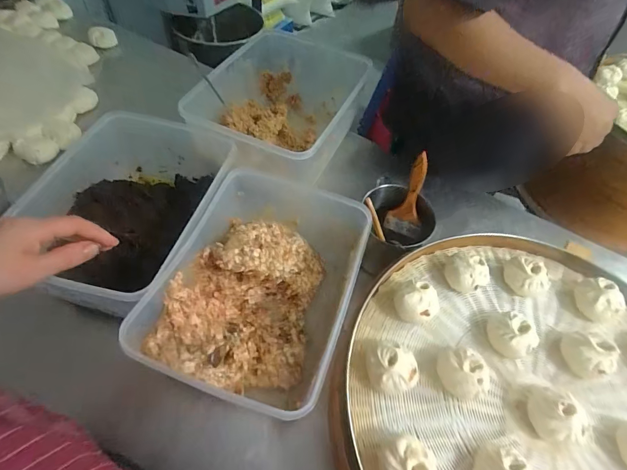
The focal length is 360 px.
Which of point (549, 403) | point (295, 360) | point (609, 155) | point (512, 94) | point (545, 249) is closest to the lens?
point (549, 403)

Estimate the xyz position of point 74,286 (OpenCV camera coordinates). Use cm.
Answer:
(-29.1, 6.3, 43.7)

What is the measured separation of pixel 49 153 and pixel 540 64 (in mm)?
900

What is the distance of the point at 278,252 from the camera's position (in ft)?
1.774

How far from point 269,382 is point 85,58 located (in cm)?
97.3

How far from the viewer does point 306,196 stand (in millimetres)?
585

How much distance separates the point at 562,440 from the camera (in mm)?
410

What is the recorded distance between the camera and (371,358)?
0.442 m

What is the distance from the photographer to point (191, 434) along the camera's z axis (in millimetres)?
582

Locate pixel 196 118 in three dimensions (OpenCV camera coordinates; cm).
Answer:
(-20.1, -20.1, 61.8)

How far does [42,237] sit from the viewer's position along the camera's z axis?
33.3 centimetres

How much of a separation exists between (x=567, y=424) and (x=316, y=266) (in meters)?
0.376

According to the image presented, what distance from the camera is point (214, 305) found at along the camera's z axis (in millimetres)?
548

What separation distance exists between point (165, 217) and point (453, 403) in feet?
1.823

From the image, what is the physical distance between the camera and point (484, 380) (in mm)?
426

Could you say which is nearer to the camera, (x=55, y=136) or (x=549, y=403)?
(x=549, y=403)

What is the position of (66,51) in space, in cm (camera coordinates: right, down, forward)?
(-58.6, -43.5, 85.4)

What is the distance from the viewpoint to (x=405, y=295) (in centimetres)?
48.7

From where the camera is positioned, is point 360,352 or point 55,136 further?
point 55,136

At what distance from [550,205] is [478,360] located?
79.6cm

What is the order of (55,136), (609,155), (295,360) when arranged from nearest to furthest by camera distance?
(295,360)
(55,136)
(609,155)

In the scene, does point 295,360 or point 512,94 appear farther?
point 512,94

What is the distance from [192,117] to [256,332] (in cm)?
37.9
